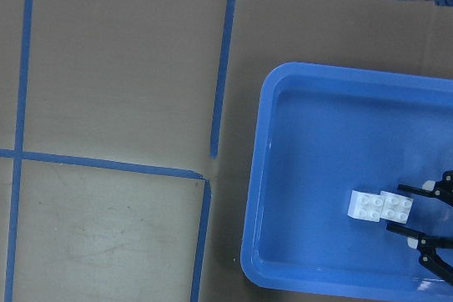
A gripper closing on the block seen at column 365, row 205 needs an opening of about 37 millimetres.
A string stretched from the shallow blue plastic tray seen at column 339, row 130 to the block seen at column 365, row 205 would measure 96 millimetres.
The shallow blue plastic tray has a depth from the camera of 474 millimetres.
